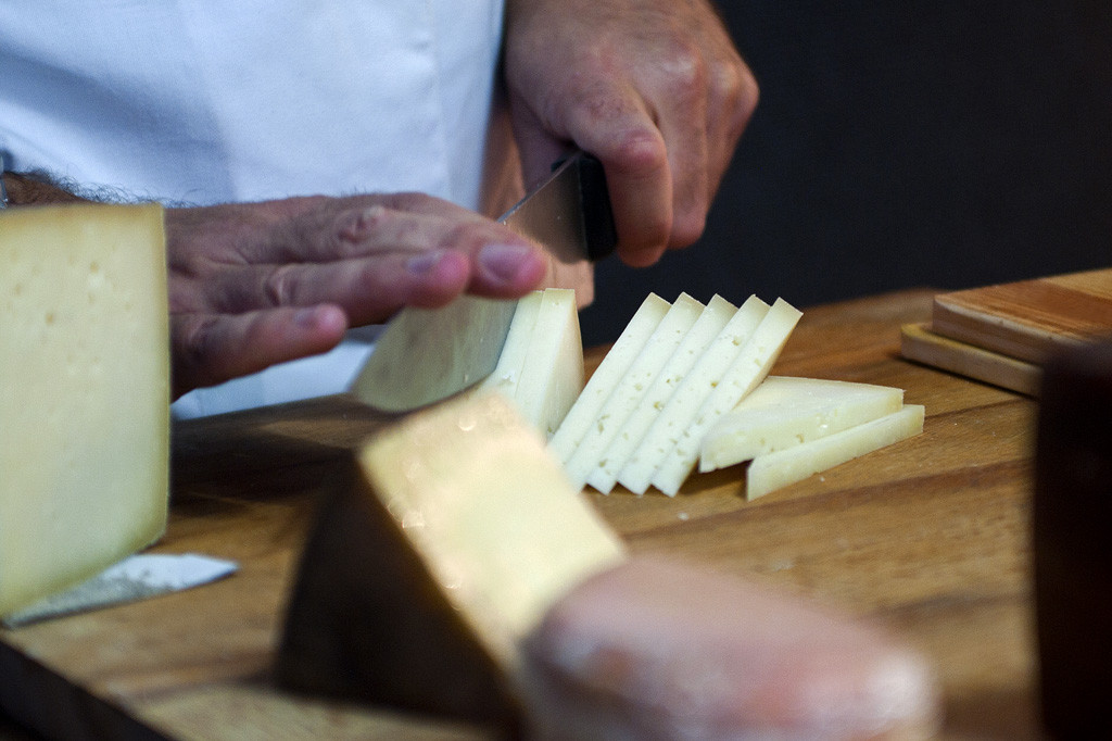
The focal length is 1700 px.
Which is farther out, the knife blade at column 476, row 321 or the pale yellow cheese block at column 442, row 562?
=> the knife blade
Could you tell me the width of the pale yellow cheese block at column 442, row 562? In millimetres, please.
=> 71 millimetres
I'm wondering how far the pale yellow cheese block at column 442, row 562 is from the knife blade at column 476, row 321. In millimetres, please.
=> 209 millimetres
